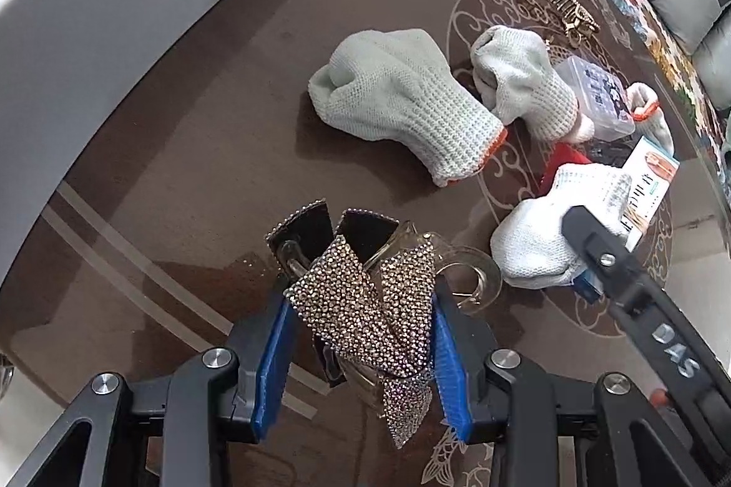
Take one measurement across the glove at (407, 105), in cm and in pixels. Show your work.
Actual size ≈ 9.0 cm
Edges: (339, 46), (481, 168)
Size in the image = √((481 − 339)² + (168 − 46)²) = 187 px
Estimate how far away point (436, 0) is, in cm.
26.2
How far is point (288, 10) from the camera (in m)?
0.207
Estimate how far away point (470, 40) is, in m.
0.263
